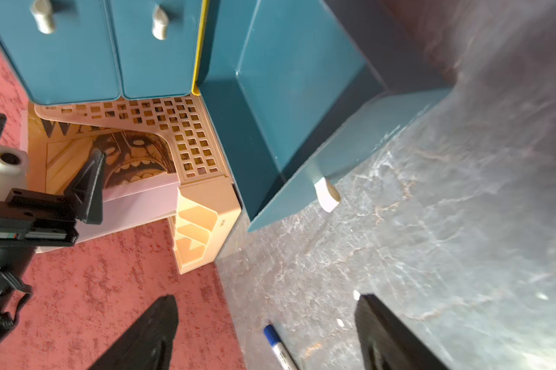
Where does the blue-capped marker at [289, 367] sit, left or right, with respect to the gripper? Right
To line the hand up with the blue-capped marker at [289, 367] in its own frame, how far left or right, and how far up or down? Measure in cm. Right 3.9 cm, down 30.3 cm
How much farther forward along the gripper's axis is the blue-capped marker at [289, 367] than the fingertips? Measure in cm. 13.3 cm
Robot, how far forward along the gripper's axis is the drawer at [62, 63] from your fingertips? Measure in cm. 15.9 cm
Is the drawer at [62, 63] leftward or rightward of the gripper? Left
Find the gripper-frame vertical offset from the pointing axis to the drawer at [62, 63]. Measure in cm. Up 7.2 cm
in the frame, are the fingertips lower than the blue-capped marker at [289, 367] No
